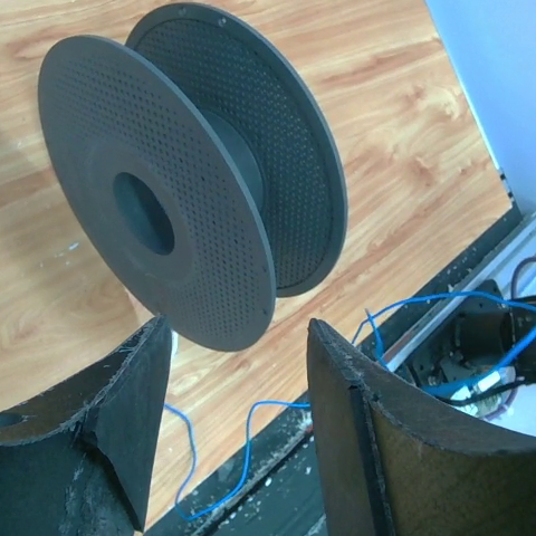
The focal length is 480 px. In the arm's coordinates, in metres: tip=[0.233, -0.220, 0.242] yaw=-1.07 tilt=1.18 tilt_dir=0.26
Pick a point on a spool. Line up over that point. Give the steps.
Spool: at (195, 161)
Spot straight below the gripper: (77, 357)
Error right in the image ~ 0.009 m
Error up in the image ~ 0.081 m
Image right, in the arm's axes = (cos(yaw), sin(yaw)) = (cos(-1.07), sin(-1.07)) = (0.480, -0.877)
Image up, in the arm's axes = (-sin(yaw), cos(yaw)) = (0.877, 0.480)
Move = error right * image right + error up * image up = 0.009 * (0.480, -0.877) + 0.081 * (0.877, 0.480) = (0.075, 0.031) m
Target = tip + move = (0.233, -0.220) + (0.075, 0.031) = (0.308, -0.189) m
Distance to move = sqrt(0.075**2 + 0.031**2) = 0.081 m
Lined up to begin with (within 0.02 m)? 0.081 >= 0.02, so no
